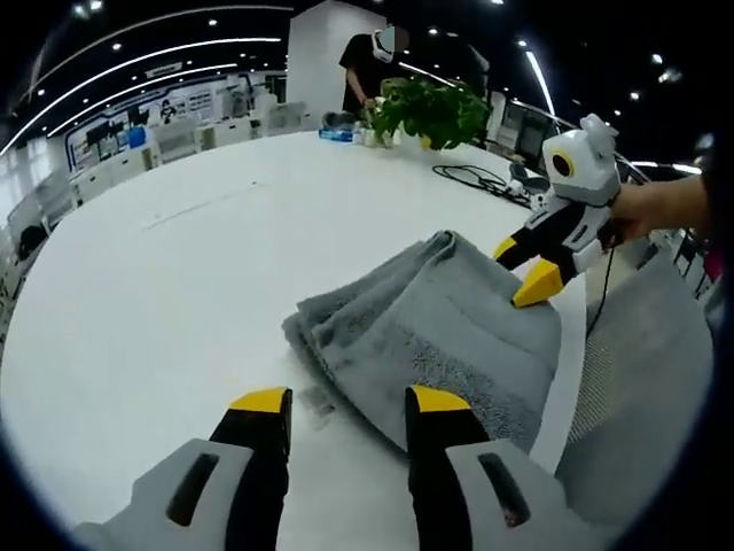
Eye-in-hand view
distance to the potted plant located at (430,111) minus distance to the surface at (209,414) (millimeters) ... 433
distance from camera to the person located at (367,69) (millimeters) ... 1212
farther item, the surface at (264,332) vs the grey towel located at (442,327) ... surface at (264,332)
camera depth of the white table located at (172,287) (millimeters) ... 203
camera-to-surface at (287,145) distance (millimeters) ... 739
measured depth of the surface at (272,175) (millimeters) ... 469
